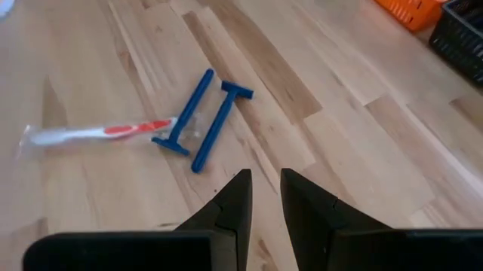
Quick one: gripper-relative move to the orange bin at pixel (416, 13), all three components? Reply in plain English.
Move 209 mm right, 93 mm up and 252 mm forward.
Relative to my gripper, is the toothbrush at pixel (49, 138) on the left or the right? Reply in plain English.
Left, I think.
What would it take, sideways and vertically, for the arm to point at the black slotted plastic bin at pixel (456, 37)? Reply in plain English.
Move 236 mm right and 64 mm up.
distance camera the toothbrush
Reply in plain English.
The depth is 265 mm.
